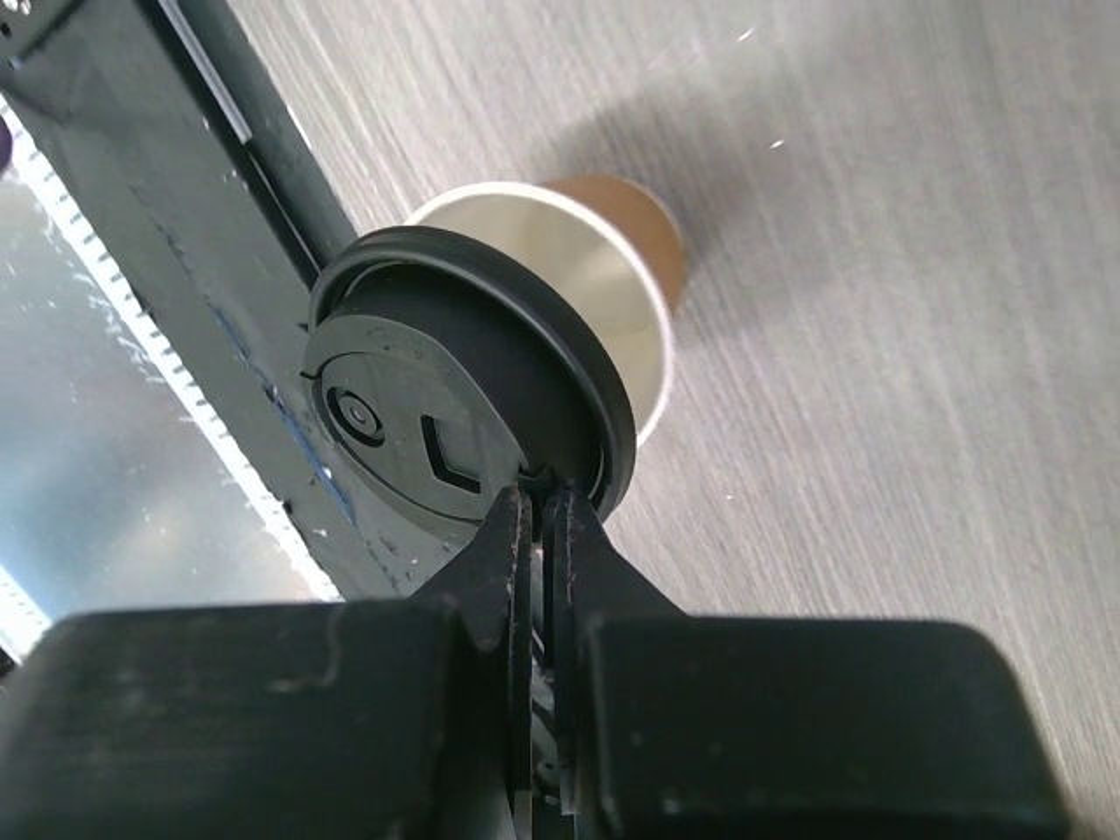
the black lid at (x=457, y=377) span across	2.6 inches
farther from lens, the paper cup or the black lid at (x=457, y=377)	the paper cup
